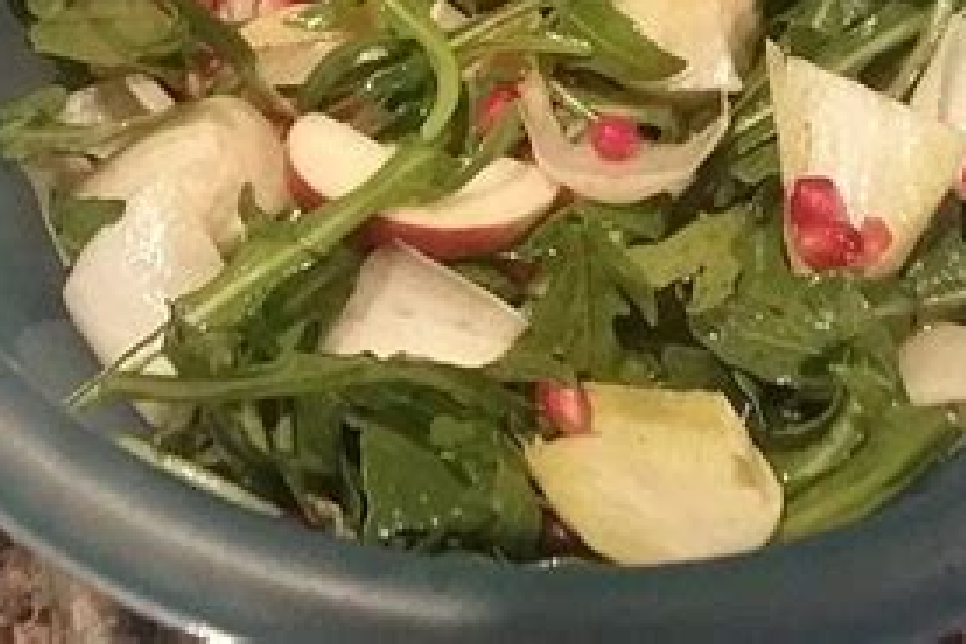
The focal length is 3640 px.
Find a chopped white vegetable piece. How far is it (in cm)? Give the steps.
Pixel: (659, 477)
Edge pixels: (526, 453), (782, 498)
Span in the image = sqrt((782 - 526)**2 + (498 - 453)**2) = 260 px
True span ~ 4.6 cm
Depth = focal length * true span / span in the image = 3640 * 4.6 / 260 = 64.4 cm
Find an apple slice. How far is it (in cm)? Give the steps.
Pixel: (428, 222)
Edge pixels: (288, 159), (537, 222)
Span in the image = sqrt((537 - 288)**2 + (222 - 159)**2) = 257 px
True span ~ 4.9 cm
Depth = focal length * true span / span in the image = 3640 * 4.9 / 257 = 69.4 cm
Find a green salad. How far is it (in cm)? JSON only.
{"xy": [558, 131], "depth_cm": 71.2}
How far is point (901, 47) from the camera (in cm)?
72.9
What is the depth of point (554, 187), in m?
0.70
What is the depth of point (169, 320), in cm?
67.5
